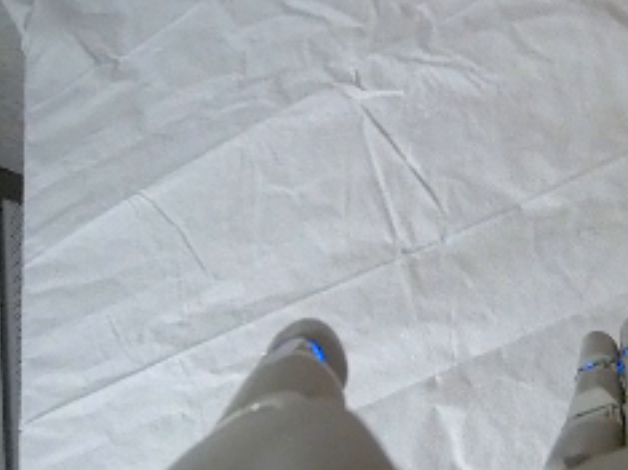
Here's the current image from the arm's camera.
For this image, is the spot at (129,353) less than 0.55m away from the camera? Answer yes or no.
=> no
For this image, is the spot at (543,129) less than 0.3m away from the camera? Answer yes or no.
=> no
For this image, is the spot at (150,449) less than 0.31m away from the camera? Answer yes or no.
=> no
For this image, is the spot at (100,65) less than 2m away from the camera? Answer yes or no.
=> yes
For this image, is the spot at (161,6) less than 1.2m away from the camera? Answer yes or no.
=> yes
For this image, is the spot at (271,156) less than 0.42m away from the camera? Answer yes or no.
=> no
